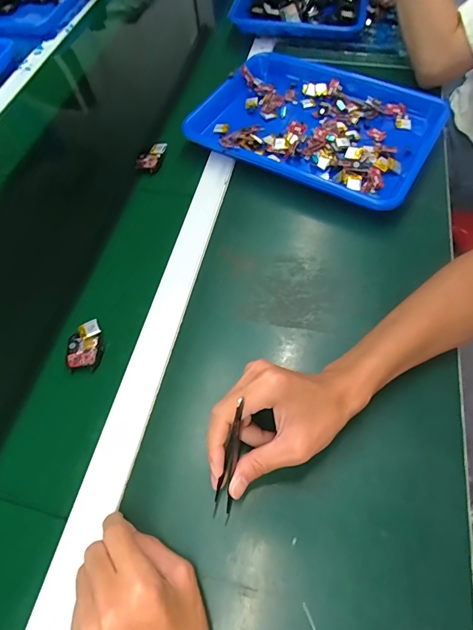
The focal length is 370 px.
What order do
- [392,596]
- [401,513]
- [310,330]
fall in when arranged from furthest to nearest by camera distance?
1. [310,330]
2. [401,513]
3. [392,596]

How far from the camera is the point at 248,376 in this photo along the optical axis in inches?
12.20

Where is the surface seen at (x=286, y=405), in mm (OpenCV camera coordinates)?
(38, 70, 291)

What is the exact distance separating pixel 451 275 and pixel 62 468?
17.11 inches

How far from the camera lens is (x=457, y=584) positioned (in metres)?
0.293

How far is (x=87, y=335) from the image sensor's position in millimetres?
414

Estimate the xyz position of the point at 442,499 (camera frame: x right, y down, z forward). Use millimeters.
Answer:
(180, 161, 326)

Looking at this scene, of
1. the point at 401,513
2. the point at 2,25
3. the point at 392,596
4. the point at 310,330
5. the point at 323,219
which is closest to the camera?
the point at 392,596

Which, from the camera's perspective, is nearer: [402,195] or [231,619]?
[231,619]

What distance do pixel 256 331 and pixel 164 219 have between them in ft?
0.780

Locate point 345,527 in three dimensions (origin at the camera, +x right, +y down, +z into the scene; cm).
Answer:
(9.3, 18.1, 31.8)

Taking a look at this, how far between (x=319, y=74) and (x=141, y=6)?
77.5 centimetres

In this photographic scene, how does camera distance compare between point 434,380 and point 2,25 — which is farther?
point 2,25

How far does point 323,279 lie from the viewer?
443 millimetres

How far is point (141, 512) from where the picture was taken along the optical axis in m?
0.330

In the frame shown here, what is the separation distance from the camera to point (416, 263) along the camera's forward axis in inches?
17.51

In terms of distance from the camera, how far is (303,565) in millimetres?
307

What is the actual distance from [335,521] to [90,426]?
248mm

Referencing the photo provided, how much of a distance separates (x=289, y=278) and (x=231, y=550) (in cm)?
28.6

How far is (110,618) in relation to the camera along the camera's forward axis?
23.7 cm

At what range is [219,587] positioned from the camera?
30.3cm

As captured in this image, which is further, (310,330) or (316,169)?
(316,169)

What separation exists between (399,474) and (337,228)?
0.304 metres
